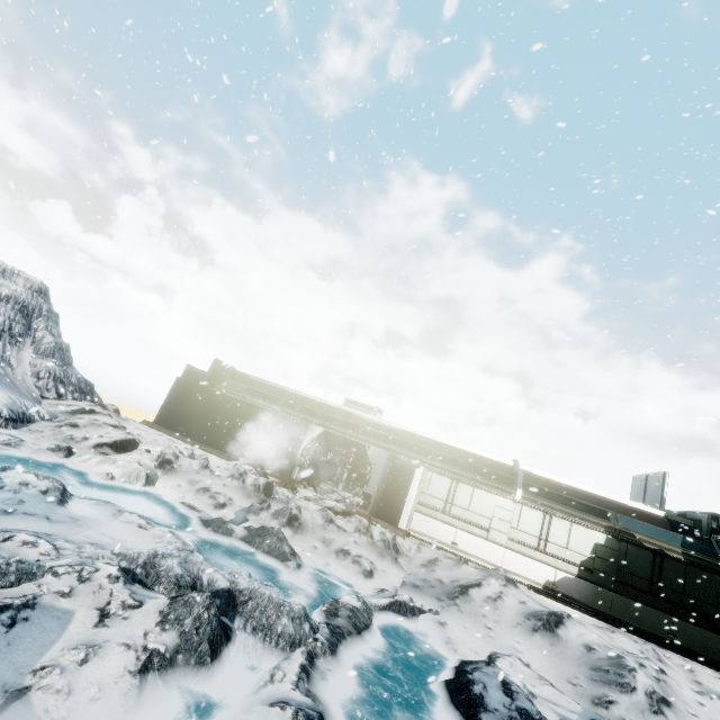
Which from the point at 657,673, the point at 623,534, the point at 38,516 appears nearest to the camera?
the point at 38,516

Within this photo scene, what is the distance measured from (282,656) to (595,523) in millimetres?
13416

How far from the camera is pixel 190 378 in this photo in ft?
66.7

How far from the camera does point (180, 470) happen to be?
40.8ft

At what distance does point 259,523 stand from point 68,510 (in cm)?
515

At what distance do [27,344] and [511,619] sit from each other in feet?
70.3

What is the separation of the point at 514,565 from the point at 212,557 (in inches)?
433

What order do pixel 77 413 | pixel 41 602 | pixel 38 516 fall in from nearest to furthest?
pixel 41 602 → pixel 38 516 → pixel 77 413

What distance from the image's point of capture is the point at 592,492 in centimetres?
1644

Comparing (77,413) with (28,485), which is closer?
(28,485)

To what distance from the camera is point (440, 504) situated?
14812mm

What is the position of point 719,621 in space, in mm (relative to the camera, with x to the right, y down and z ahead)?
(11724, 8531, 11742)

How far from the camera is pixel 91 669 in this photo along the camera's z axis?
3619 millimetres

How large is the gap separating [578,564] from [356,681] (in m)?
11.2

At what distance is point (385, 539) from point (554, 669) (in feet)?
17.3

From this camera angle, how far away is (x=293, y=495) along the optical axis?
14641mm

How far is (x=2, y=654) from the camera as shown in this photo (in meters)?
3.39

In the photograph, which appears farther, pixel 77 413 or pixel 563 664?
pixel 77 413

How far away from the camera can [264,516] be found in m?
11.4

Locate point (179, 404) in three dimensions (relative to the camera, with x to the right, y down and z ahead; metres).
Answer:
(-9.73, 2.39, 19.39)

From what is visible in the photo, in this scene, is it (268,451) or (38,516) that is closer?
(38,516)

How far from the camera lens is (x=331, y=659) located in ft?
18.3

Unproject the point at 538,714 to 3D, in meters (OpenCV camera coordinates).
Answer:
(2.81, 5.60, 5.68)
